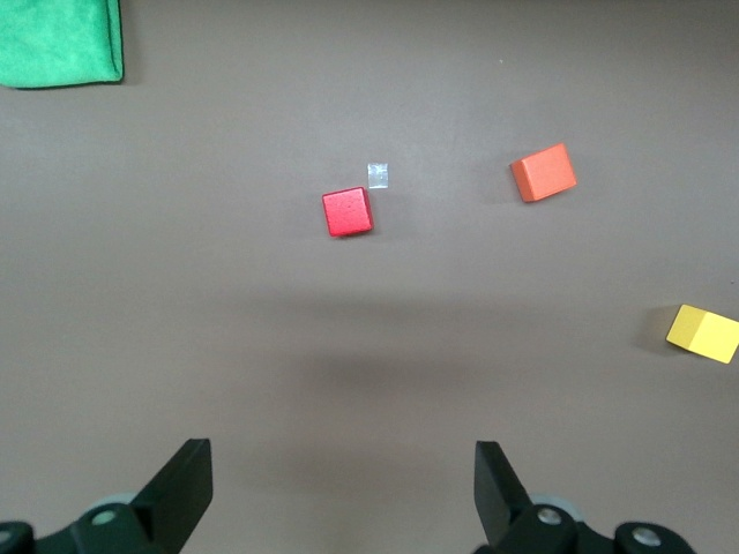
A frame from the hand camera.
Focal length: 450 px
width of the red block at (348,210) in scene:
52 millimetres
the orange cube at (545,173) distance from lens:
490 millimetres
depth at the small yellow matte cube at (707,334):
508 millimetres
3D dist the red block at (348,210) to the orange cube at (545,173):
224 millimetres
